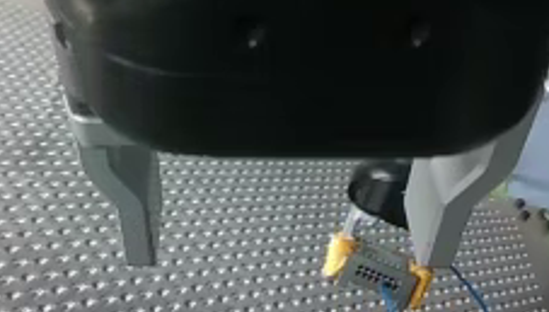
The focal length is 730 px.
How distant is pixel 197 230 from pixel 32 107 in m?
0.192

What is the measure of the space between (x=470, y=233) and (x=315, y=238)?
0.214 meters

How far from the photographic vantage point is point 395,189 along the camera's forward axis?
450 mm

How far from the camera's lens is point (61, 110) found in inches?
25.67

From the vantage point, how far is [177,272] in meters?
0.512

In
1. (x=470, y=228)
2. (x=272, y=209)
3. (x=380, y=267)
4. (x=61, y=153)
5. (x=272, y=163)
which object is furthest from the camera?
(x=470, y=228)

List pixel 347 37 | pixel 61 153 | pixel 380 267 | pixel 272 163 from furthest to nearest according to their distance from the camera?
pixel 272 163
pixel 61 153
pixel 380 267
pixel 347 37

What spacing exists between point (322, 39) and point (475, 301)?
1.969 feet

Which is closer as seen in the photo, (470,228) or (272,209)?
(272,209)

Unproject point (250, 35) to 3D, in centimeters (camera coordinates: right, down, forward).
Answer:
(-0.3, -1.4, 8.9)

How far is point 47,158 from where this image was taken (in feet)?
1.885

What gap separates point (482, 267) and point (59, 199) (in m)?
0.406

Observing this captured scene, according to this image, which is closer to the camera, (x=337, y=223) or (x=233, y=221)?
(x=233, y=221)

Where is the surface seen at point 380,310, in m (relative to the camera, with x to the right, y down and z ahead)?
(0.083, 0.121, 0.573)

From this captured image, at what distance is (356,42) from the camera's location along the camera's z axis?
90mm

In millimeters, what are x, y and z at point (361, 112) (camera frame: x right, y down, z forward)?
(11, -6, 97)

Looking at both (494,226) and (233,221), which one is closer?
(233,221)

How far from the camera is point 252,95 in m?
0.094

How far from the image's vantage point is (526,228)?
0.842m

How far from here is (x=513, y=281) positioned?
2.329 ft

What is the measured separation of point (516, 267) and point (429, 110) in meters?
0.690

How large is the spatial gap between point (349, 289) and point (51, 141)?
0.270m

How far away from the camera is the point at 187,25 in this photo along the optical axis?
3.45 inches
